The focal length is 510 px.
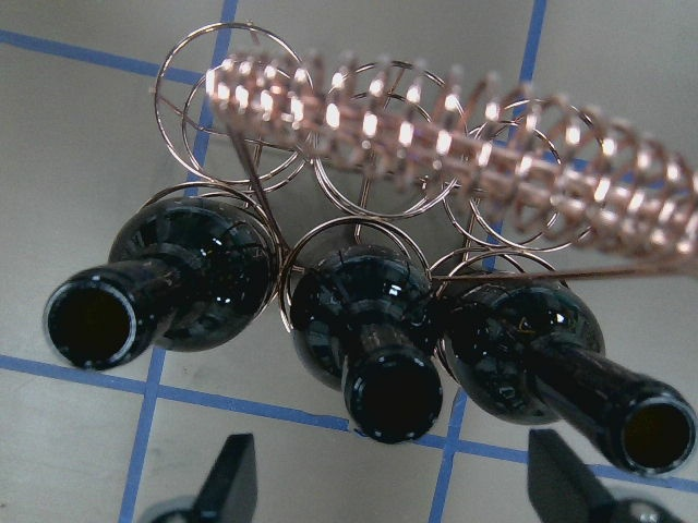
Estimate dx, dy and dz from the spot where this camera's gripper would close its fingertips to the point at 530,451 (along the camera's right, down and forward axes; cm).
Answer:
(4.0, -0.3, -1.4)

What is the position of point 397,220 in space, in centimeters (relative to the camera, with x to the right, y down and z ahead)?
(3.6, -3.2, 39.3)

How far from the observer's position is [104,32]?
378 millimetres

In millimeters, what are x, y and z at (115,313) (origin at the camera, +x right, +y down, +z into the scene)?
(-63, 14, 136)

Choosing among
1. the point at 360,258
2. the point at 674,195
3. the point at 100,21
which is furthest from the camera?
the point at 100,21

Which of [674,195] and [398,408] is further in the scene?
[398,408]

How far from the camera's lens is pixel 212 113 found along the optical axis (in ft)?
1.26

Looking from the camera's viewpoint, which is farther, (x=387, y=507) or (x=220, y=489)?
(x=387, y=507)

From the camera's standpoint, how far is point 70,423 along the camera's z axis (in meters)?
0.39

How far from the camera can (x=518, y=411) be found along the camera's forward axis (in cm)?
23.8

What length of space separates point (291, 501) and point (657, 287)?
342 mm

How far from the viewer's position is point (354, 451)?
0.40m

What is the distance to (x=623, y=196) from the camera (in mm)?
82

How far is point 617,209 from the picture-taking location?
0.268ft

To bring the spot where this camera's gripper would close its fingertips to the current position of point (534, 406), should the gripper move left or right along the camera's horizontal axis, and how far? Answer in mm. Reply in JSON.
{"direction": "right", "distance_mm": 72}

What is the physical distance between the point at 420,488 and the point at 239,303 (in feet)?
0.87

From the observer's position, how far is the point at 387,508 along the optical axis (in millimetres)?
404

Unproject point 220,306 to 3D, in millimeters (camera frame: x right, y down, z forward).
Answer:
(-56, 19, 218)

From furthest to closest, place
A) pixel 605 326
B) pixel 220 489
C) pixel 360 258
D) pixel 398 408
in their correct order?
pixel 605 326, pixel 360 258, pixel 398 408, pixel 220 489

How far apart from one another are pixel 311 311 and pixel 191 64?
0.25m

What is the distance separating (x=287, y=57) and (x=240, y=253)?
0.22m

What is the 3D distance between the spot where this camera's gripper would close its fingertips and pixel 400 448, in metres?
0.26

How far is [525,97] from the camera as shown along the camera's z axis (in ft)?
1.31

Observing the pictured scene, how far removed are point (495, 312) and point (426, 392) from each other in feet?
0.37

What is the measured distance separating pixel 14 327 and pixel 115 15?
24.7cm

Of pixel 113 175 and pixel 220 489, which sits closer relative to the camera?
pixel 220 489

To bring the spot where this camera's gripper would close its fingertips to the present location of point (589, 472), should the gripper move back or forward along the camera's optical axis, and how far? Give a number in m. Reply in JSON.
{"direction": "back", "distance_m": 0.039}
